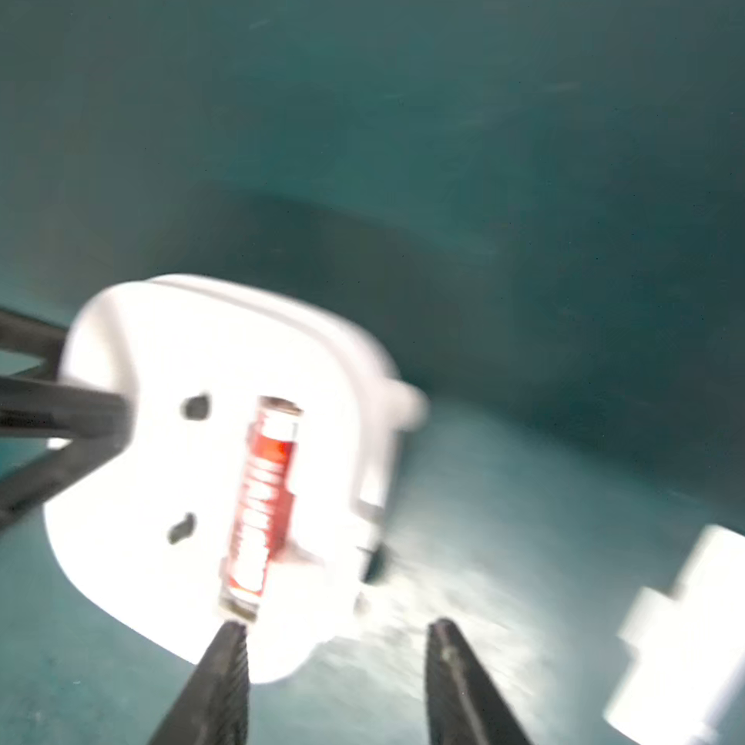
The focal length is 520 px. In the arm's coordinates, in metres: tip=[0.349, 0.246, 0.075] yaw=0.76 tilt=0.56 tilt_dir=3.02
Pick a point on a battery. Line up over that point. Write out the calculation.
Battery: pixel (261, 516)
Going straight down, the gripper lands at: (402, 536)
Gap right in the picture ≈ -0.024 m
Gap up in the picture ≈ 0.015 m
Picture right, in the arm's axes = (cos(yaw), sin(yaw)) = (cos(0.76), sin(0.76)) = (0.725, 0.689)
Picture up, in the arm's axes = (-sin(yaw), cos(yaw)) = (-0.689, 0.725)
Move = gap right × picture right + gap up × picture up = -0.024 × (0.725, 0.689) + 0.015 × (-0.689, 0.725) = (-0.028, -0.006) m
Goal = tip + move = (0.349, 0.246) + (-0.028, -0.006) = (0.321, 0.240) m
Distance to move = √((-0.028)² + (-0.006)²) = 0.029 m
Lined up already (within 0.02 m)? 0.029 ≥ 0.02, so no
